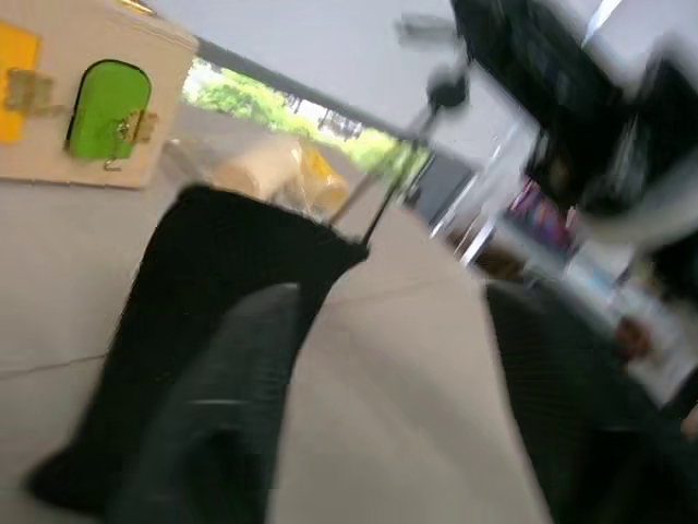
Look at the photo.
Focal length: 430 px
Between pixel (107, 35) and pixel (319, 102), the lens is nearest to pixel (107, 35).
The distance between the camera and pixel (61, 332) comes out to 21.7 centimetres.
Pixel (437, 465) is at a depth of 29.0 centimetres.
